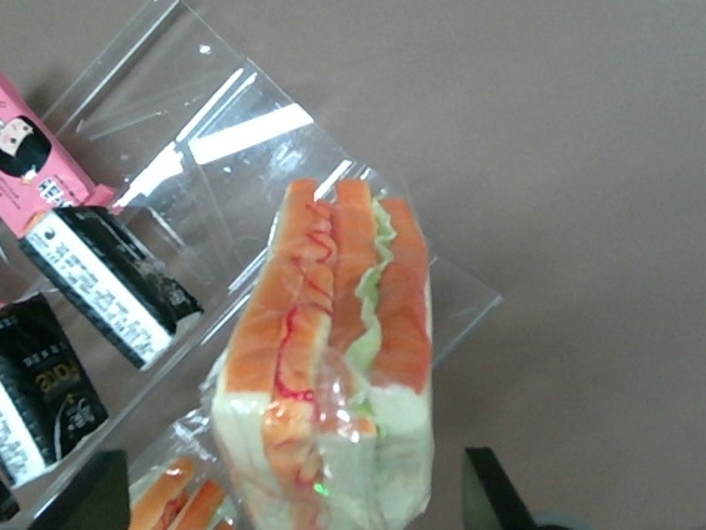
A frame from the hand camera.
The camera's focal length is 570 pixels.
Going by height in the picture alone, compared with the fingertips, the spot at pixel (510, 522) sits lower.
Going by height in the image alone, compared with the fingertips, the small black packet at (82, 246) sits higher.
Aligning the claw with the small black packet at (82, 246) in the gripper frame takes 9cm to the left and 5cm up.
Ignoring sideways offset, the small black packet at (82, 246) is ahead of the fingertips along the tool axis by 8cm.
